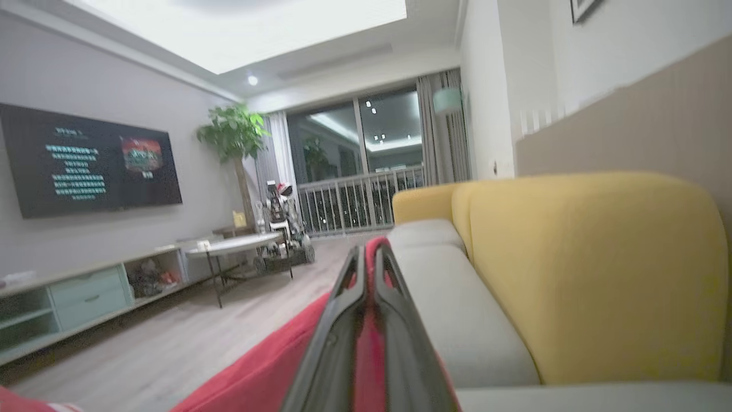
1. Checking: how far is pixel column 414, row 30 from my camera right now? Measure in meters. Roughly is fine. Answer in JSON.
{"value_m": 3.06}
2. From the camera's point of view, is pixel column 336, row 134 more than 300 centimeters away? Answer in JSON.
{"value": true}
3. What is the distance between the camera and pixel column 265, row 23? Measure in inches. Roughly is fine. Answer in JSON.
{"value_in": 105}
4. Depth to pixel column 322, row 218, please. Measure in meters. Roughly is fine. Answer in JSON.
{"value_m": 4.47}
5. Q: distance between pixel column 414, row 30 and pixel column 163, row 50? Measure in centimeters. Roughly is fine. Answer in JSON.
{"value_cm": 258}
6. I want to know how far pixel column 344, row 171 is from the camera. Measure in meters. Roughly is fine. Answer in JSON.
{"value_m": 4.34}
